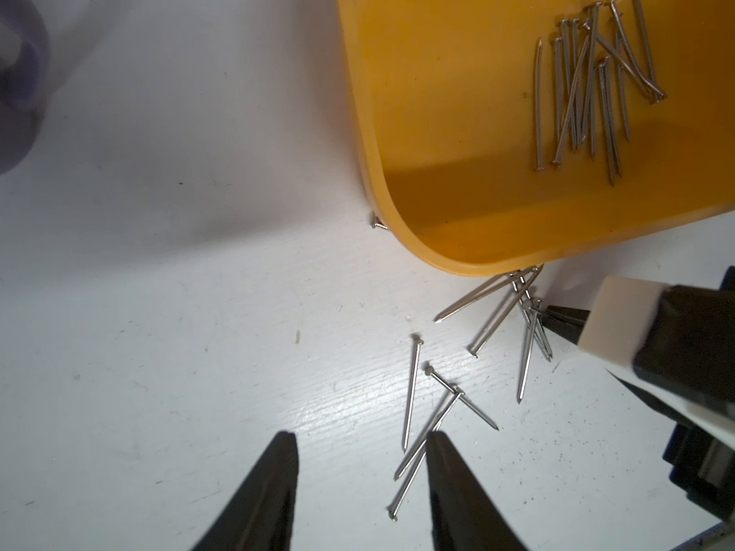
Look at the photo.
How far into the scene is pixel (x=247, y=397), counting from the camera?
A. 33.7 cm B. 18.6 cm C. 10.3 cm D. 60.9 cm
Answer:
B.
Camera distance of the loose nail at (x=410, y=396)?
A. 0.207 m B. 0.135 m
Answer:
A.
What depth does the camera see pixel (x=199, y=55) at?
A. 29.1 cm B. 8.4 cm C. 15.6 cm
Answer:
C.
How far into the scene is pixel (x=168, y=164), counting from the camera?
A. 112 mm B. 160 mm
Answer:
B.
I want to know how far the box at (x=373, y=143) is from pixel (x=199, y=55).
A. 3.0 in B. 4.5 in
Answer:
B.
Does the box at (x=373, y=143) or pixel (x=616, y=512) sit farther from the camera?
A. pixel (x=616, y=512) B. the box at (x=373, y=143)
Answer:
A.
